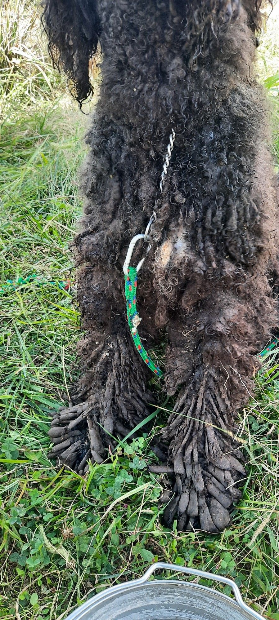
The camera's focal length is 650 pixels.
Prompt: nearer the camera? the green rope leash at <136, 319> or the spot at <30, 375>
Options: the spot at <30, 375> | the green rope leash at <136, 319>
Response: the green rope leash at <136, 319>

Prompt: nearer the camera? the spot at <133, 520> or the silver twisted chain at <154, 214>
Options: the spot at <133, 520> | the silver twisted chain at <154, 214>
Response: the silver twisted chain at <154, 214>

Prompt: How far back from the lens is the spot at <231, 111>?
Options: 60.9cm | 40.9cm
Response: 60.9cm

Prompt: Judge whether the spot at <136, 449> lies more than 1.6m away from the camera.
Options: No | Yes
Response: No

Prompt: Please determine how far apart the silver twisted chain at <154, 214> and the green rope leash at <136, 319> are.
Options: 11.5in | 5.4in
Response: 5.4in

